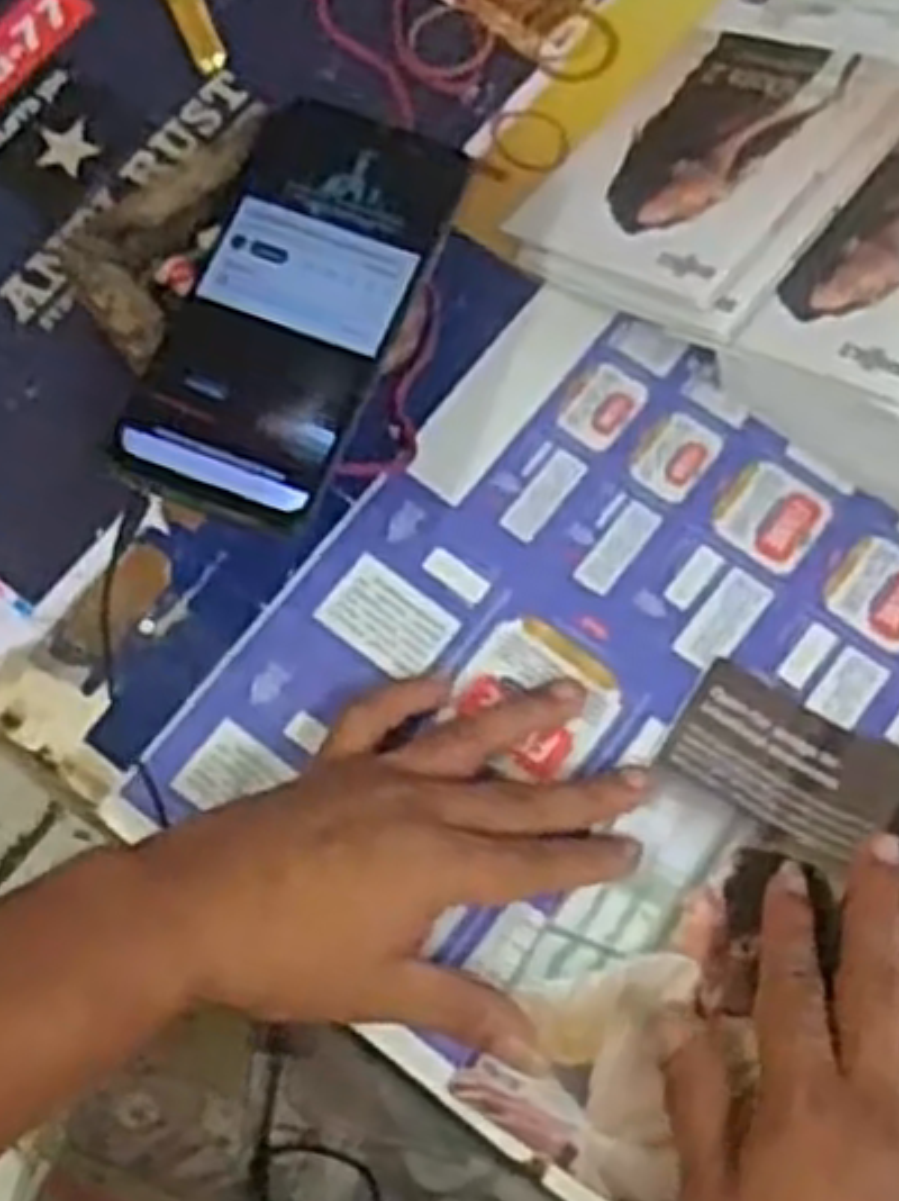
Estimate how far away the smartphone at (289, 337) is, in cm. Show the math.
Edge pixels: (382, 120), (196, 500)
Physical size across the view: about 14.8 cm
Size in pixels = sqrt((382 - 196)^2 + (500 - 120)^2) = 423 px
Focal length: about 1520 px
Distance = focal length * physical size / size in pixels = 1520 * 14.8 / 423 = 53.2 cm
